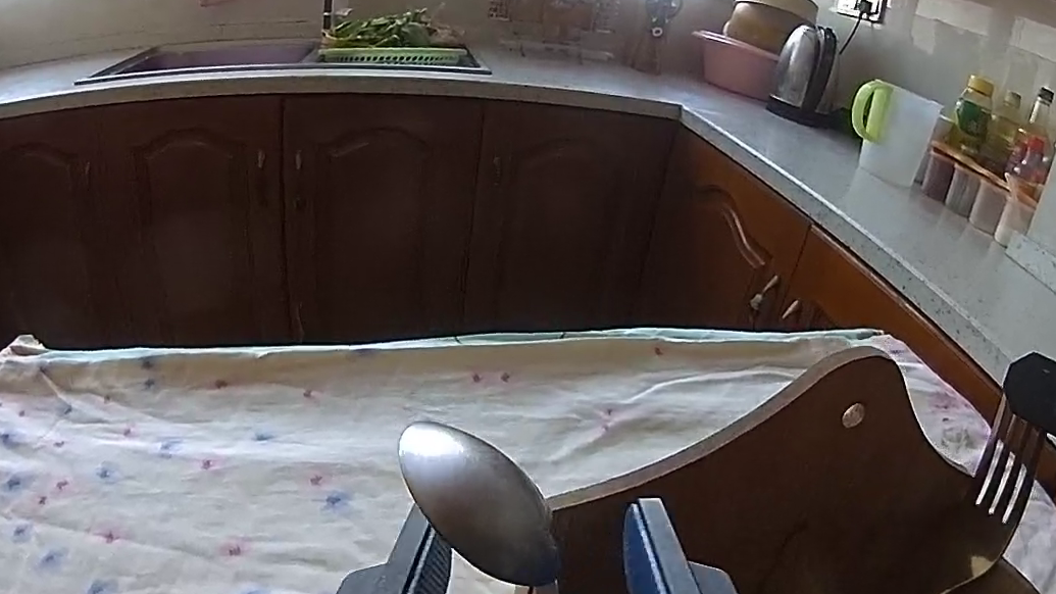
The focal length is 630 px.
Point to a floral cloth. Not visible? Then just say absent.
(x=152, y=503)
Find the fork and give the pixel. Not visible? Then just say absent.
(x=995, y=492)
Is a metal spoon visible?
yes
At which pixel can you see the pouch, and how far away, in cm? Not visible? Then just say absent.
absent
